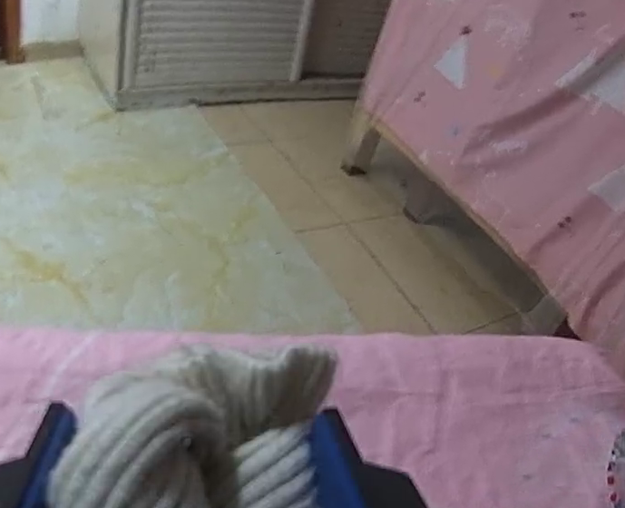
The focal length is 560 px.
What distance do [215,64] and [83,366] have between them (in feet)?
6.543

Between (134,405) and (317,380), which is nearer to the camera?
(134,405)

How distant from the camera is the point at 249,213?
1675 millimetres

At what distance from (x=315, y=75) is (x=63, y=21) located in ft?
3.784

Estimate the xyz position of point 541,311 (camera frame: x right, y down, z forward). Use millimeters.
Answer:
(607, 138, 1378)

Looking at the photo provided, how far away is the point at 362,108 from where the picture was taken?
1.862 meters

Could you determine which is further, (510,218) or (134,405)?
(510,218)

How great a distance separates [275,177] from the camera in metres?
1.862

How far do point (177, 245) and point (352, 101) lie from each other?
4.414 feet

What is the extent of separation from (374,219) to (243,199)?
1.415ft

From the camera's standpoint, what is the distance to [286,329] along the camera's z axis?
4.473 feet

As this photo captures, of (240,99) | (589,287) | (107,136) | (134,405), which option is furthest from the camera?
(240,99)

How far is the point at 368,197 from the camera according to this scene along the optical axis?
1.921 m

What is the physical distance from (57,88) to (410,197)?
1.422 meters

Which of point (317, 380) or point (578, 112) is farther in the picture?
point (578, 112)

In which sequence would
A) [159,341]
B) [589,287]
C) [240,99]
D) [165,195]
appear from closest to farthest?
[159,341] → [589,287] → [165,195] → [240,99]

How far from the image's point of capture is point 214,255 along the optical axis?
4.901ft

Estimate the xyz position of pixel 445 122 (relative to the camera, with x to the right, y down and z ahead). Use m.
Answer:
(0.400, -0.383, 1.580)

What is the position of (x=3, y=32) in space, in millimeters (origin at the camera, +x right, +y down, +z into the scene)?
(-1302, -1014, 2047)

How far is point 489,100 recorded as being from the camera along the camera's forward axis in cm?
146.0

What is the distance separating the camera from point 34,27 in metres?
2.119

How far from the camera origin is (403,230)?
1.815 m

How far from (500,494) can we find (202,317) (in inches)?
43.55
